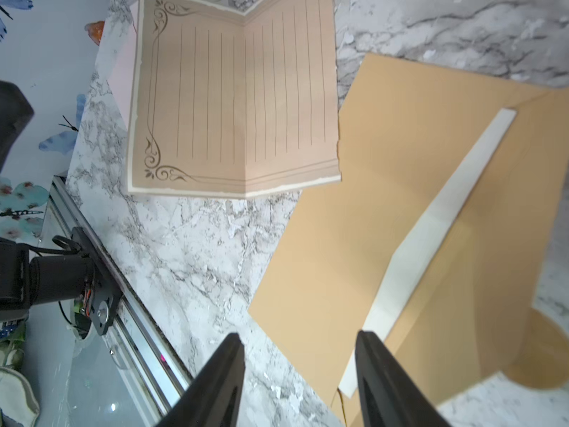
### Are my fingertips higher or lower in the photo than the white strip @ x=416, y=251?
In the photo, the fingertips appear lower than the white strip @ x=416, y=251.

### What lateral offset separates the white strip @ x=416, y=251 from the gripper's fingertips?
Estimate: 0.075 m to the right.

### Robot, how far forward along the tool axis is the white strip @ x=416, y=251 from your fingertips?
The white strip @ x=416, y=251: 0.060 m.

